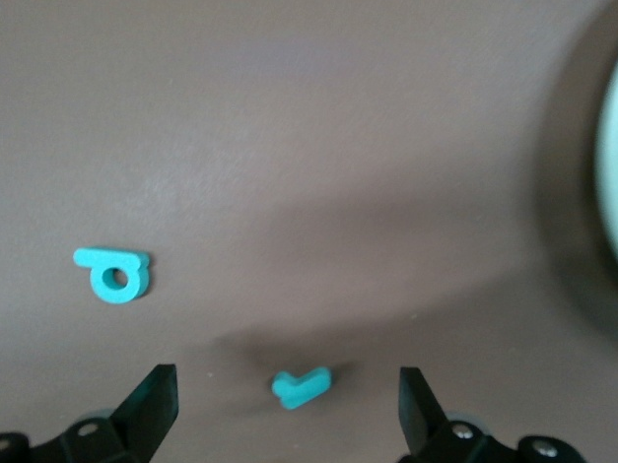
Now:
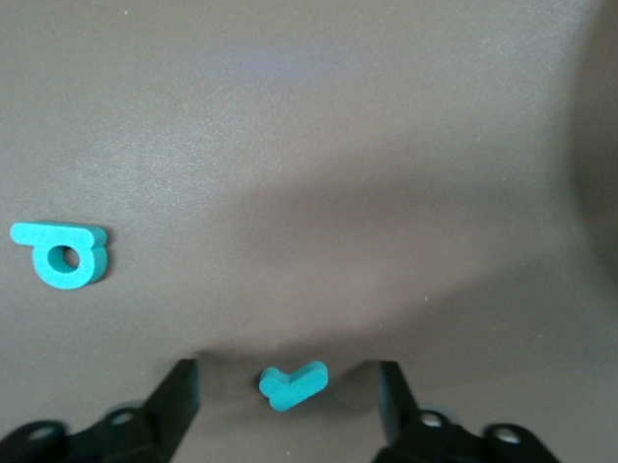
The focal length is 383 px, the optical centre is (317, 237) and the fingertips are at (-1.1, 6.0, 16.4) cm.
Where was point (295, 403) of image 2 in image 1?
[302, 402]
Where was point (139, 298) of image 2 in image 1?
[175, 311]
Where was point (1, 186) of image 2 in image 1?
[65, 217]
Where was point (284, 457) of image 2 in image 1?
[292, 450]
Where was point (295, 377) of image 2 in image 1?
[303, 380]
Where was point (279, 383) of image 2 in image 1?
[289, 385]
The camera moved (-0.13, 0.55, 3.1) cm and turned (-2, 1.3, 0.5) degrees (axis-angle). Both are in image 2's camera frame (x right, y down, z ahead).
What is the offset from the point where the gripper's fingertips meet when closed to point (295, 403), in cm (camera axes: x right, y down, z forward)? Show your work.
In image 1: (302, 402)
Lens distortion: small
Without the rotation = (302, 402) rotated by (2, -1.3, -0.5) degrees = (295, 387)
Shift in y = 387 - 403 = -16 px
Pixels from centre = 387 - 237 = 150 px
Depth = (focal length * move down - pixels from centre * move ahead) / shift = (383 * 0.55 - 150 * 3.1) / (-16) = (210.65 - 465) / (-16) = -254.35 / (-16) = 15.9 cm
Right of the camera = (x - centre x) * depth / focal length = (295 - 317) * 15.9 / 383 = -0.9 cm
Down from the camera = (y - centre y) * depth / focal length = (403 - 237) * 15.9 / 383 = 6.9 cm
Offset = (right, down, depth) - fingertips = (-0.9, 6.9, 15.9) - (-1.1, 6.0, 16.4) = (0.2, 0.9, -0.5) cm
Between the fingers? yes
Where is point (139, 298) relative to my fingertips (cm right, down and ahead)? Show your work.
In image 1: (175, 311)
Lens distortion: small
Without the rotation = (175, 311) rotated by (2, -1.3, -0.5) degrees = (167, 299)
Shift in x = 167 - 139 = 28 px
Pixels from centre = 167 - 317 = -150 px
Depth = (focal length * move right - pixels from centre * move ahead) / shift = (383 * (-0.13) - (-150) * 3.1) / 28 = (-49.79 - (-465)) / 28 = 415.21 / 28 = 14.8 cm
Right of the camera = (x - centre x) * depth / focal length = (139 - 317) * 14.8 / 383 = -6.9 cm
Down from the camera = (y - centre y) * depth / focal length = (298 - 237) * 14.8 / 383 = 2.4 cm
Offset = (right, down, depth) - fingertips = (-6.9, 2.4, 14.8) - (-1.1, 6.0, 16.4) = (-5.8, -3.6, -1.6) cm
Between the fingers? no
